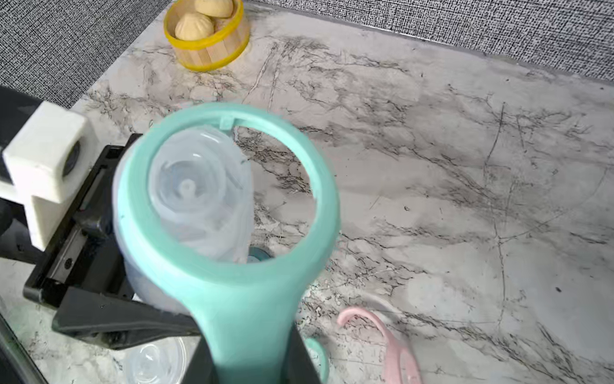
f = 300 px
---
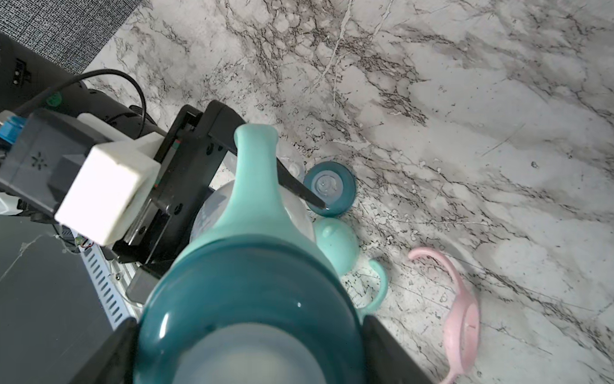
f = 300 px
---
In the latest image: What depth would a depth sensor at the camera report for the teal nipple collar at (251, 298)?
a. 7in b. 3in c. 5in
b
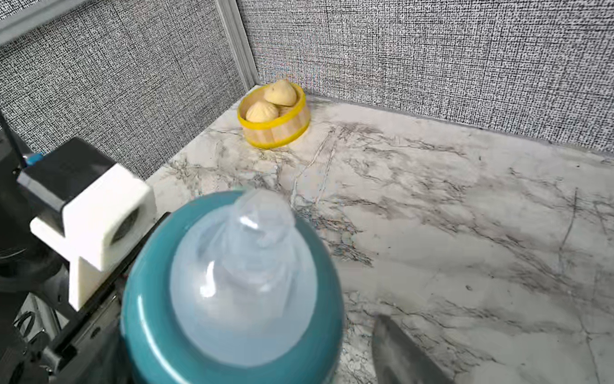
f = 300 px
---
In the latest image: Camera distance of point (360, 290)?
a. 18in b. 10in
a
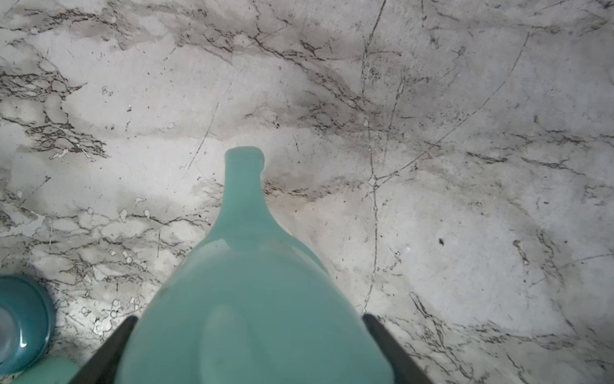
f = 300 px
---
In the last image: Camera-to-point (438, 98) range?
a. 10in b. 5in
a
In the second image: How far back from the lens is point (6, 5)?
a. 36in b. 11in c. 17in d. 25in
c
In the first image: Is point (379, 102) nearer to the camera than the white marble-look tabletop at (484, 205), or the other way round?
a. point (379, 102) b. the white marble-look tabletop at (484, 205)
b
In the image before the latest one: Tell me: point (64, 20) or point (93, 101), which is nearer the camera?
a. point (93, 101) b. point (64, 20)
b
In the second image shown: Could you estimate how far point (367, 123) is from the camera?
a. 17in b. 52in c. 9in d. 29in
a
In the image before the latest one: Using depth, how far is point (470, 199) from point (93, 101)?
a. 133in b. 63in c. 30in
c
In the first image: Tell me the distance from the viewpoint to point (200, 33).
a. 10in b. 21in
b
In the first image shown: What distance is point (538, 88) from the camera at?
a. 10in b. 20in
b
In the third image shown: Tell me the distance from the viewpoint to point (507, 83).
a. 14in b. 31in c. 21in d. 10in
c
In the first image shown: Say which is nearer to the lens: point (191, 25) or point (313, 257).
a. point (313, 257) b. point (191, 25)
a
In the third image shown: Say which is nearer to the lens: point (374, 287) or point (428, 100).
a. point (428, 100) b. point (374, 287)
b
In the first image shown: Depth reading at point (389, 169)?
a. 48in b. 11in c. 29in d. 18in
d
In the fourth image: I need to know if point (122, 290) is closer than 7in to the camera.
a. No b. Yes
a
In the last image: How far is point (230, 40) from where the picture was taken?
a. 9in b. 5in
a
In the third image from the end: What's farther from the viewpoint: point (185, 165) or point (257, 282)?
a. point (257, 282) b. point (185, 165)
b
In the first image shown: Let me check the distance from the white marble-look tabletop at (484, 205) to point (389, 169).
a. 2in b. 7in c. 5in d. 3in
c
